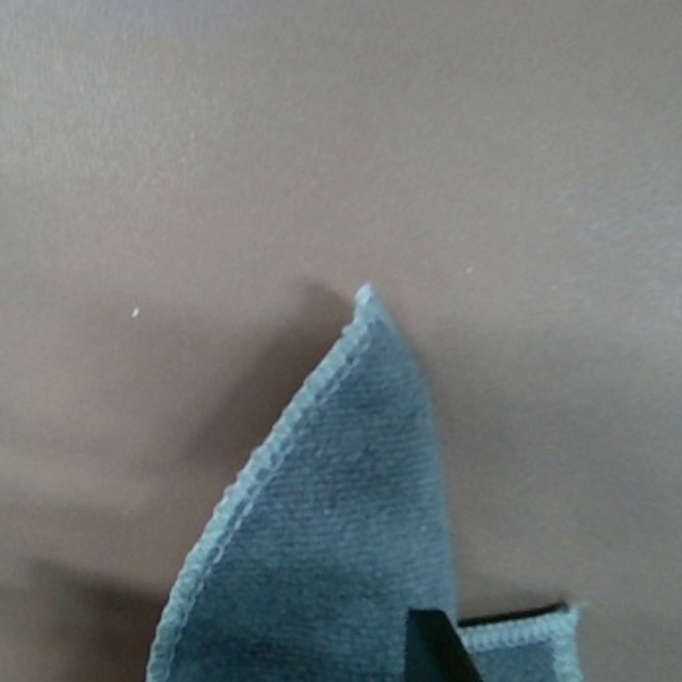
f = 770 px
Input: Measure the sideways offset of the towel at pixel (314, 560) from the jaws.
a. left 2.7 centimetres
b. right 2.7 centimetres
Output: b
